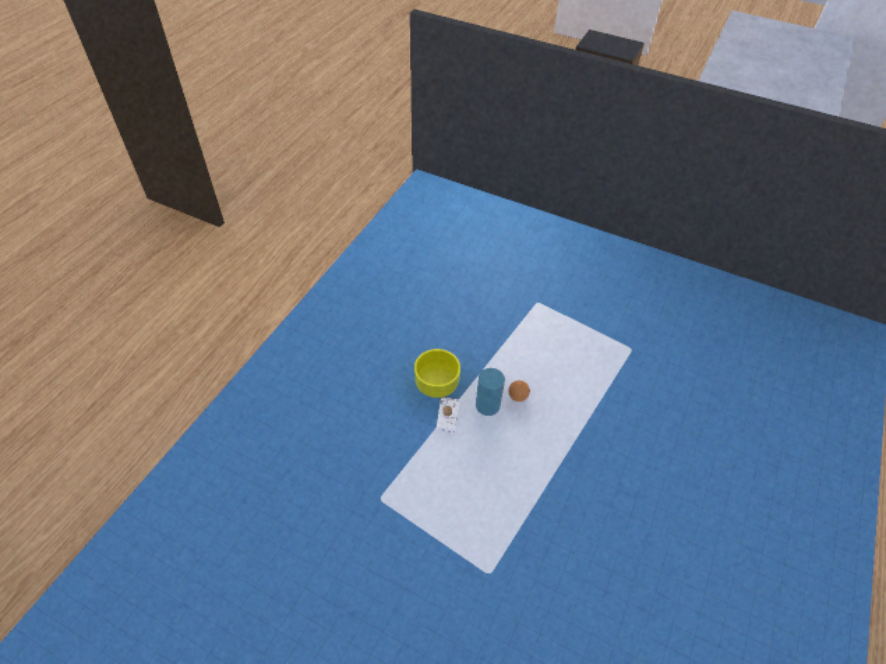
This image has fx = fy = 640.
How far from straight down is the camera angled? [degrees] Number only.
39
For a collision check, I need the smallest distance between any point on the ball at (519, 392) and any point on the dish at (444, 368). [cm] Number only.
9.3
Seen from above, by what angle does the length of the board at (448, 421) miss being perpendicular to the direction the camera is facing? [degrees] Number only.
82
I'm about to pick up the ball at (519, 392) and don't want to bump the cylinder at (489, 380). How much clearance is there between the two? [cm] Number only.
1.7
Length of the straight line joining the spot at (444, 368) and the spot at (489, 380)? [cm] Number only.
13.7
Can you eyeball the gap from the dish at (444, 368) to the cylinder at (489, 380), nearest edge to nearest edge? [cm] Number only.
4.3
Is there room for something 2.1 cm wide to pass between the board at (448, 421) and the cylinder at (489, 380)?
Yep
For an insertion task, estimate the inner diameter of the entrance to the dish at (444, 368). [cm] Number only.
7.8
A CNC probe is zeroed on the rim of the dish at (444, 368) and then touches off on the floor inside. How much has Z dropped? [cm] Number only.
3.4
